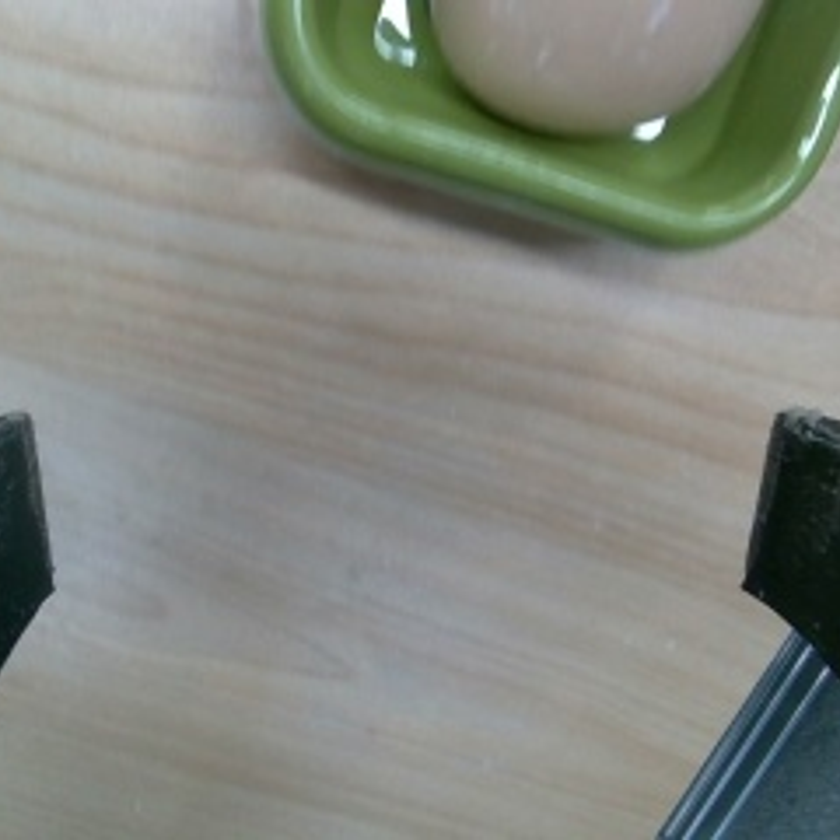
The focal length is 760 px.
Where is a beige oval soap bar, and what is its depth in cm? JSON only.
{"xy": [582, 64], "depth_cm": 11.7}
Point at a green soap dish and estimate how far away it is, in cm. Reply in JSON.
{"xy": [687, 183], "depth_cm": 13.1}
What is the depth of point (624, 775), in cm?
20.4
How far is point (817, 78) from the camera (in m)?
0.123
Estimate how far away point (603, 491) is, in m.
0.179
